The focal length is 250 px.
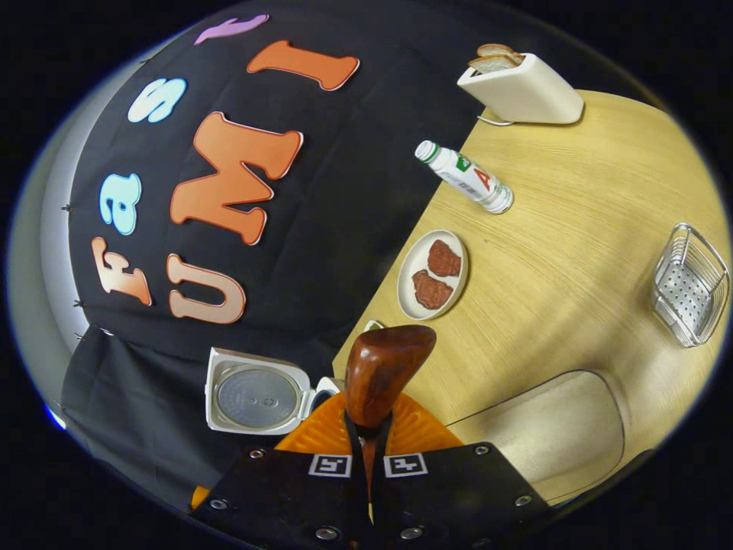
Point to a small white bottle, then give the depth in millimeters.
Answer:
(466, 177), 320 millimeters

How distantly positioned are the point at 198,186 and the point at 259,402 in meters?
0.625

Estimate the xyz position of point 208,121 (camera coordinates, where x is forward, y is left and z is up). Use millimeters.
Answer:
(405, 406, 456)

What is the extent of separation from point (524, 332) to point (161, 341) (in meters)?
1.243

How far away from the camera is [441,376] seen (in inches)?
16.07

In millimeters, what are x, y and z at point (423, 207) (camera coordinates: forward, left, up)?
(697, -171, 231)

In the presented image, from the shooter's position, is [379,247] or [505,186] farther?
[379,247]

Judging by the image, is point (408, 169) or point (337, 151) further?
point (408, 169)

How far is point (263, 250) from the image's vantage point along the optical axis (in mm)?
665

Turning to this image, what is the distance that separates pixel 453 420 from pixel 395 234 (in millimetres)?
583

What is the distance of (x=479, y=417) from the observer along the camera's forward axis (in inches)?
11.65

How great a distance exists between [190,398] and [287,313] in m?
0.610

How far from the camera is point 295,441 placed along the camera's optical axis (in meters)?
0.074

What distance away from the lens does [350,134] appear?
0.533 m

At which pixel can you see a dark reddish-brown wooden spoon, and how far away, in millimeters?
(380,370), 79 millimeters

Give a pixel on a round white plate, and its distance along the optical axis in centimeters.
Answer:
(409,294), 55.8 centimeters

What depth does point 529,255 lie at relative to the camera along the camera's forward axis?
31.9 centimetres

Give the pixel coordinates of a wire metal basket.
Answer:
(690,284)

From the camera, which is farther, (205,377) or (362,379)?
(205,377)

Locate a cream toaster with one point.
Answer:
(524, 92)

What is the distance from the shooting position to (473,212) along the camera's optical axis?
1.525ft

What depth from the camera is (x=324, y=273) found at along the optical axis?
754 millimetres
